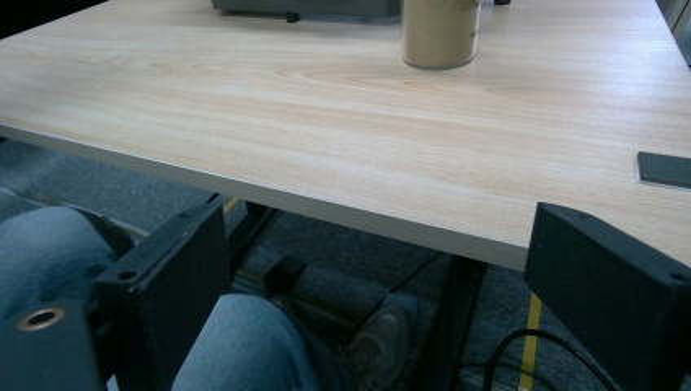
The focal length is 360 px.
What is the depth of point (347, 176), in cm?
19.1
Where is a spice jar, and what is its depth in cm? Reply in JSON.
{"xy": [440, 20], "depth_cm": 24.9}
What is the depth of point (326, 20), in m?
0.387
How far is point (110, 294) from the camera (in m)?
0.058
